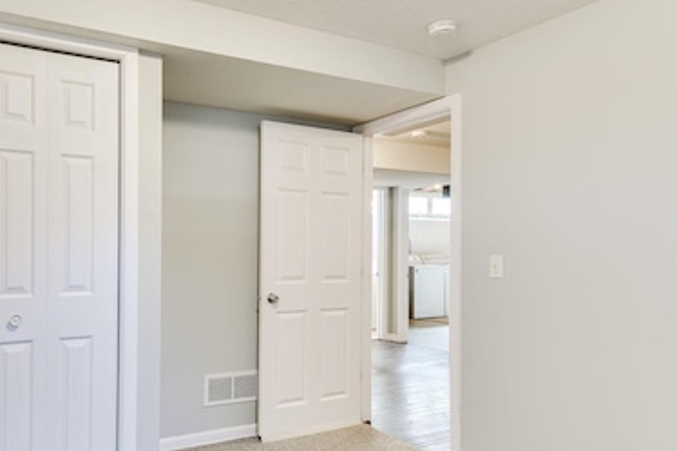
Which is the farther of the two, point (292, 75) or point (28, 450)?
point (292, 75)

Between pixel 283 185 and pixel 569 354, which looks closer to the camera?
pixel 569 354

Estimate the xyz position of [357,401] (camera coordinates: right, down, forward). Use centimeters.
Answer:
(11, 120, 391)

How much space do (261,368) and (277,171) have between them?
4.06 feet

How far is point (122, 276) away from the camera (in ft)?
7.69

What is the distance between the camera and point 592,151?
8.85ft

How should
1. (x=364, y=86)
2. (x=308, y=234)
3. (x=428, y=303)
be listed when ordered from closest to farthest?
(x=364, y=86) → (x=308, y=234) → (x=428, y=303)

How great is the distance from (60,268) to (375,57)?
1.91m

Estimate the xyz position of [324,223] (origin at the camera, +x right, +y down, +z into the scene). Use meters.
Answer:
(-0.10, -0.01, 3.76)

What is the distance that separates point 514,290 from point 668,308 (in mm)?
682

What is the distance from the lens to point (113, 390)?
233 cm

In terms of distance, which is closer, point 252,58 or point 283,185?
point 252,58

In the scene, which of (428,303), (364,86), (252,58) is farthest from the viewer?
(428,303)

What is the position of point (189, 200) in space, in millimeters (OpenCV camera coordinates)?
(-906, -153, 3317)

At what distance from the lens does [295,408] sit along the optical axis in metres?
3.59

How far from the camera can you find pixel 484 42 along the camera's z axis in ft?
10.2

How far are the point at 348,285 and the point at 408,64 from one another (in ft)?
4.83

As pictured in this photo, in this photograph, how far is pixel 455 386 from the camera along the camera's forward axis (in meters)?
3.24

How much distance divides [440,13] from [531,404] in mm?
1897

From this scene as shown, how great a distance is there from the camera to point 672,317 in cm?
242

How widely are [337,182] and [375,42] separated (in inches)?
41.5

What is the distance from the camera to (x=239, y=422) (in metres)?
3.47

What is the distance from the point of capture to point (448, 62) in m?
3.35
